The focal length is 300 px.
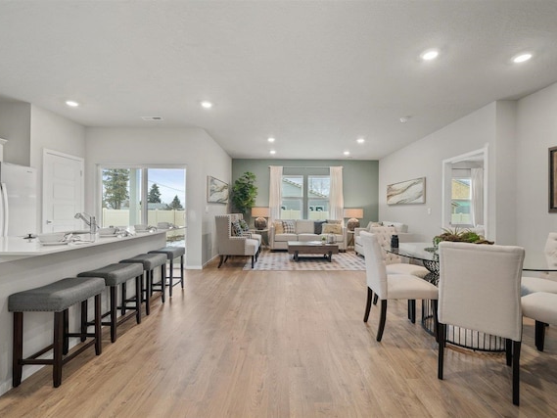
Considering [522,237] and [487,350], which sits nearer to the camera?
[487,350]

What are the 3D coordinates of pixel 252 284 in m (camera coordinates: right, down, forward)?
(-0.40, 1.15, 4.61)

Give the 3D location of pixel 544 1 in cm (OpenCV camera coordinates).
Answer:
(192, -149, 215)

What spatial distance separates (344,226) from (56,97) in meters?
6.85

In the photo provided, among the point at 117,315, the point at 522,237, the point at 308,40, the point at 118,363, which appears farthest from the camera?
the point at 522,237

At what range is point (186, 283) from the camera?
15.3ft

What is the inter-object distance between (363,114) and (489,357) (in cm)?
360

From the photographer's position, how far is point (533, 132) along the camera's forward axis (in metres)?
3.85

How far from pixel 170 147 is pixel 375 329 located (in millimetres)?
4660

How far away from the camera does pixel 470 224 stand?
7446mm

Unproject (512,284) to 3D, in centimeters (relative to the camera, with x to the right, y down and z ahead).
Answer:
(142, 46, 182)

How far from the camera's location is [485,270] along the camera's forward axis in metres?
1.87

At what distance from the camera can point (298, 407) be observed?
1.75m

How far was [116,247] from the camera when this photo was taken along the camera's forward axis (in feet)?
10.4

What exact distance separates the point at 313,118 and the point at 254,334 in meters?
3.58

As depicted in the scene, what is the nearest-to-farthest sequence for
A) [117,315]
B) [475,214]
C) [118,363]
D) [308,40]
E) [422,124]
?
[118,363] → [308,40] → [117,315] → [422,124] → [475,214]

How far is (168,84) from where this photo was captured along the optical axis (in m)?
3.68

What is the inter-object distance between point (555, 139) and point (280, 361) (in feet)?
13.2

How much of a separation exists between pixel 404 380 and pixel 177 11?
3.14 meters

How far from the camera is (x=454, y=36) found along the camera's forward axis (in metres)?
2.59

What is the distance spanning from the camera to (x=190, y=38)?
2.69 meters

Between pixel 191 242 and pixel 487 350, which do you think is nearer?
pixel 487 350

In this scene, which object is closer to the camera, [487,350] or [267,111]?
[487,350]
